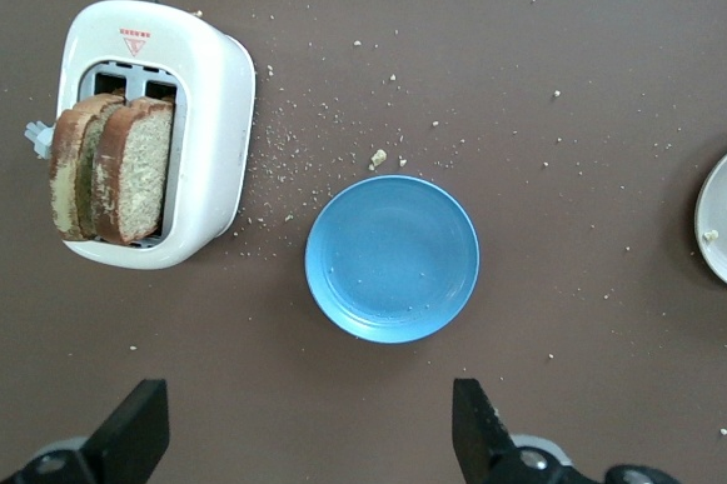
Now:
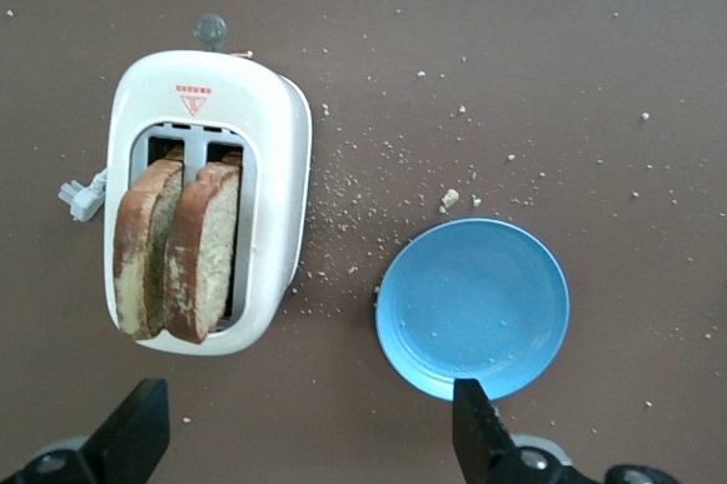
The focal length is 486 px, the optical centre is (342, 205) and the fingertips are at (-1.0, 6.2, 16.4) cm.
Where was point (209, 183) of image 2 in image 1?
[138, 108]
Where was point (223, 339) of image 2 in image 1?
[152, 254]
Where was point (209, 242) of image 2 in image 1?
[135, 158]
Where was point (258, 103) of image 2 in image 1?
[190, 48]
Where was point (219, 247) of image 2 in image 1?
[148, 167]
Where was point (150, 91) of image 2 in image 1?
[98, 33]
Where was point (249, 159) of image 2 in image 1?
[181, 97]
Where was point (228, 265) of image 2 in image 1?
[158, 188]
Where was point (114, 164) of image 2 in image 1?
[64, 95]
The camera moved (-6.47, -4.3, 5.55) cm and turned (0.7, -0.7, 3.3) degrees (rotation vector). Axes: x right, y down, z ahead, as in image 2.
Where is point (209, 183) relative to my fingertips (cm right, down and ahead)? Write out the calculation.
Match in image 1: (138, 108)
Lens distortion: small
Without the rotation = (138, 108) rotated by (-0.7, 0.7, -3.3) degrees = (140, 126)
Shift in x = 140 - 209 = -69 px
Pixels from centre = 140 - 342 = -202 px
Depth = (focal length · move right - pixels from centre · move ahead) / shift = (486 · (-6.47) - (-202) · 5.55) / (-69) = (-3144.42 - (-1121.1)) / (-69) = -2023.32 / (-69) = 29.3 cm
Right of the camera = (x - centre x) · depth / focal length = (209 - 342) · 29.3 / 486 = -8.0 cm
Down from the camera = (y - centre y) · depth / focal length = (183 - 205) · 29.3 / 486 = -1.3 cm
From the fingertips = (right, down, depth) - fingertips = (-8.0, -1.3, 29.3) - (-1.0, 6.2, 16.4) = (-7.0, -7.5, 12.9) cm
Between the fingers? no
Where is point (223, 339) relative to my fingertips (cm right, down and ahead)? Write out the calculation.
Match in image 1: (152, 254)
Lens distortion: small
Without the rotation = (152, 254) rotated by (-0.7, 0.7, -3.3) degrees = (162, 270)
Shift in y = 270 - 339 = -69 px
Pixels from centre = 270 - 205 = 65 px
Depth = (focal length · move down - pixels from centre · move ahead) / shift = (486 · (-4.3) - 65 · 5.55) / (-69) = (-2089.8 - 360.75) / (-69) = -2450.55 / (-69) = 35.5 cm
Right of the camera = (x - centre x) · depth / focal length = (223 - 342) · 35.5 / 486 = -8.7 cm
Down from the camera = (y - centre y) · depth / focal length = (339 - 205) · 35.5 / 486 = 9.8 cm
From the fingertips = (right, down, depth) - fingertips = (-8.7, 9.8, 35.5) - (-1.0, 6.2, 16.4) = (-7.7, 3.6, 19.1) cm
Between the fingers? no
